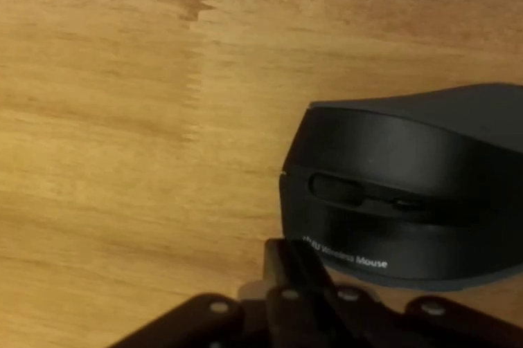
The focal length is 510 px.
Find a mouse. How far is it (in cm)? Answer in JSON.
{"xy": [445, 181], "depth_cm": 15.3}
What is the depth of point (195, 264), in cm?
21.5
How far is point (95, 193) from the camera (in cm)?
21.4
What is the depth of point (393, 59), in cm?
17.6
